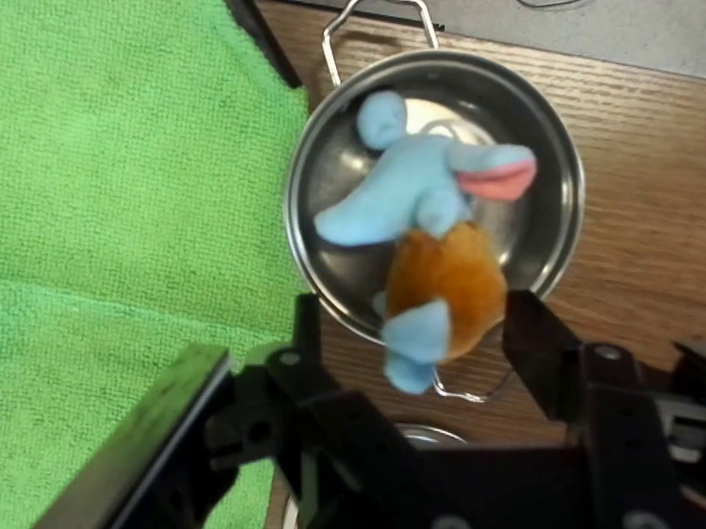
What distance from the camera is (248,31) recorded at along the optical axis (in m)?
0.208

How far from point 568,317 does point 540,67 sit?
108mm

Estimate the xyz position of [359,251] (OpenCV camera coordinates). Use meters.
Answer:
(0.003, -0.005, 0.215)

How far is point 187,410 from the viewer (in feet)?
0.337

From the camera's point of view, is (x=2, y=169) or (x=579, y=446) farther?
(x=2, y=169)

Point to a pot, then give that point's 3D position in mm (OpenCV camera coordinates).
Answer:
[551, 199], at (76, -25, 209)

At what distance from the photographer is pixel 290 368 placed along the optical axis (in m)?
0.121

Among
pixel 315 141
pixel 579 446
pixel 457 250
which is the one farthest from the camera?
pixel 315 141

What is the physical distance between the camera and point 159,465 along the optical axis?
88 mm

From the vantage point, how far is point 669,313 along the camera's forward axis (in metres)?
0.246

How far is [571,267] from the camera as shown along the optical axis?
0.239 metres

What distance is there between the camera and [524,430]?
0.246 meters

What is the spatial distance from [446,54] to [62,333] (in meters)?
0.195

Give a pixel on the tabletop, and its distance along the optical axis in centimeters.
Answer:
(675,168), 23.4 centimeters

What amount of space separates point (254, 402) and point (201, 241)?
0.415 feet

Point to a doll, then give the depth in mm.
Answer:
(439,249), 173 mm

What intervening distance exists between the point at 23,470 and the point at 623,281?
0.914ft

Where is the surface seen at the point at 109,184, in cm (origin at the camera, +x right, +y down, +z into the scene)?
(-10.2, -3.4, 22.3)

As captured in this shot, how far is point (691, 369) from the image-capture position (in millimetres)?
124

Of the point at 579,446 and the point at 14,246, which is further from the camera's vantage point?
the point at 14,246
